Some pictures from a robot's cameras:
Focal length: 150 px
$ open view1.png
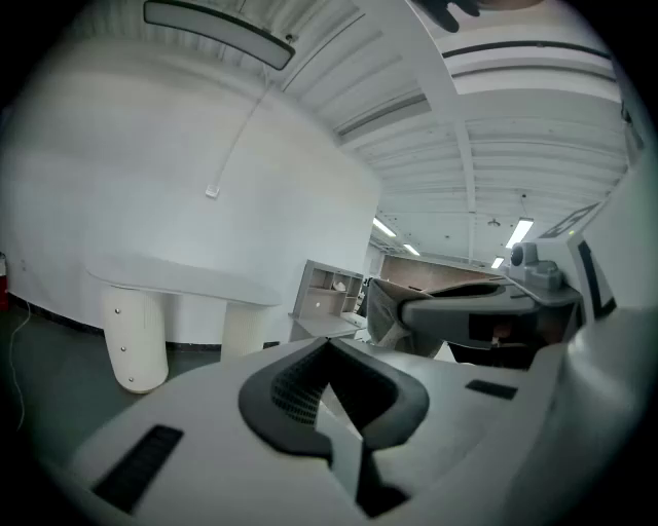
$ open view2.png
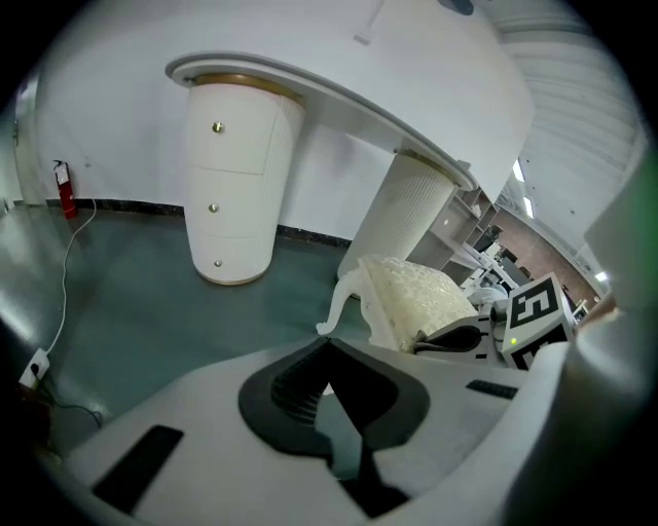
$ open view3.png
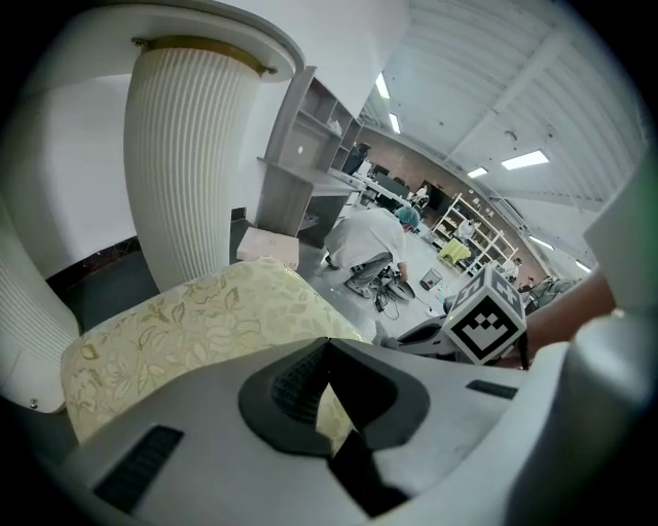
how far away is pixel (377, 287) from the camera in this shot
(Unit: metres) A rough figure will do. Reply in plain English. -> Along the camera's viewing axis, pixel (377, 287) is 1.5 meters out.
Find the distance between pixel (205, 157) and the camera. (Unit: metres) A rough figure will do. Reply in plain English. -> The range from the camera to pixel (205, 157) is 0.2 meters.
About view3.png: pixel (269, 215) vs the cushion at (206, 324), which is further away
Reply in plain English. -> Comparing how far pixel (269, 215) and the cushion at (206, 324) are from the camera, the farther is pixel (269, 215).
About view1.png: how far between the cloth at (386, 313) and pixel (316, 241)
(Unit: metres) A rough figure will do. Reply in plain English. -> From the cloth at (386, 313) to pixel (316, 241) it is 1.6 meters.
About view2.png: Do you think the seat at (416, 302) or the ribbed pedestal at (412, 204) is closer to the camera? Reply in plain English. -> Out of the seat at (416, 302) and the ribbed pedestal at (412, 204), closest to the camera is the seat.
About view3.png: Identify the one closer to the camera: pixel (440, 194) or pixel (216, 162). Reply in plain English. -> Of pixel (440, 194) and pixel (216, 162), the one in front from the camera's view is pixel (216, 162).
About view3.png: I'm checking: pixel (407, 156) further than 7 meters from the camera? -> no
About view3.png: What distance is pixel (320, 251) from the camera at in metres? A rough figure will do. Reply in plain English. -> The depth of pixel (320, 251) is 1.7 meters.
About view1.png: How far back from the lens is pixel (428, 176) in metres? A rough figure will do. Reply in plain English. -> In camera coordinates, pixel (428, 176) has a depth of 1.9 meters.
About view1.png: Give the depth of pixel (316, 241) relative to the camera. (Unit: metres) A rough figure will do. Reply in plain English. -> Pixel (316, 241) sits 1.7 meters from the camera.
